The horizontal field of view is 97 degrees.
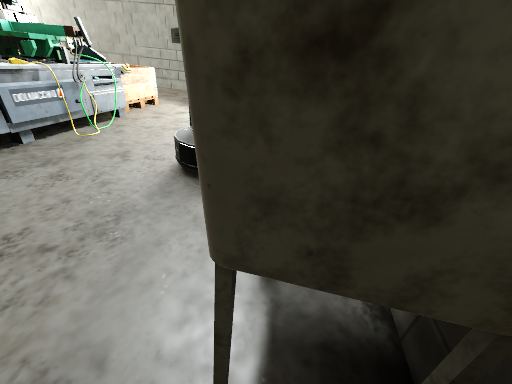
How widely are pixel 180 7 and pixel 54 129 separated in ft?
9.689

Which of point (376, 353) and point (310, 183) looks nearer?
point (310, 183)

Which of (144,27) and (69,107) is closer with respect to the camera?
(69,107)

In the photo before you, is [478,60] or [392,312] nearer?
[478,60]

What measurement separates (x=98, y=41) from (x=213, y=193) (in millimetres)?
7177

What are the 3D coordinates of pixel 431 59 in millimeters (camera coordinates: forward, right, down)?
(163, 126, -95)

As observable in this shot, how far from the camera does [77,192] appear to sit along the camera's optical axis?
4.564 feet

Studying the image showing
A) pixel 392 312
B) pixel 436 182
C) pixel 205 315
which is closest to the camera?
pixel 436 182

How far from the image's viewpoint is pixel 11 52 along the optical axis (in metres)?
2.394

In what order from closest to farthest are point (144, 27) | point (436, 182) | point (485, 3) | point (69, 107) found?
1. point (485, 3)
2. point (436, 182)
3. point (69, 107)
4. point (144, 27)

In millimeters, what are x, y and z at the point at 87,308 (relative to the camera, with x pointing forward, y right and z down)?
(793, -588, 407)

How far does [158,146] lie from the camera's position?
2.161 m

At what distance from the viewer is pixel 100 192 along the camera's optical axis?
1.413m

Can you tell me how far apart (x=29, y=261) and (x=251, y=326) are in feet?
3.109

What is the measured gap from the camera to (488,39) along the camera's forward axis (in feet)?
0.495

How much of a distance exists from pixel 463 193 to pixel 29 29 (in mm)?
3250

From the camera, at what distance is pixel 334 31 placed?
0.166m

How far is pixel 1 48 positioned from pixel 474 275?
388.5 cm

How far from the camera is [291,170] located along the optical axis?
0.233 meters

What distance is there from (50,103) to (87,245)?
69.18 inches

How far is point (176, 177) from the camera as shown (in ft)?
5.464

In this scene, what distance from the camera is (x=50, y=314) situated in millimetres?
765

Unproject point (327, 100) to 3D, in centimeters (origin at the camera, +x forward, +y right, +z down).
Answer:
(19.2, 6.0, -7.7)
